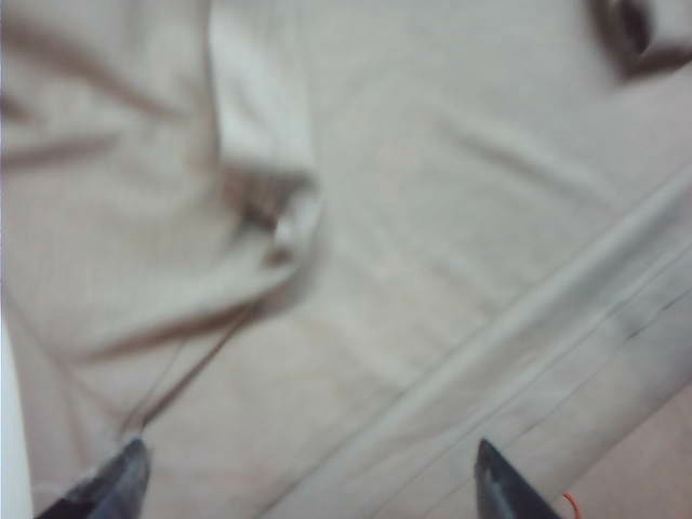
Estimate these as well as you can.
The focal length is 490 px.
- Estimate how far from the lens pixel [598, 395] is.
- 27.2 centimetres
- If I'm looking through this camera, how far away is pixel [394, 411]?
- 23.8 centimetres
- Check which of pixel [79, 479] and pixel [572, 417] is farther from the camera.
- pixel [572, 417]
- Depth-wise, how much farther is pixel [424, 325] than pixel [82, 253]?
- 4.6 centimetres
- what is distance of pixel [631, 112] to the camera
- 29.8 centimetres
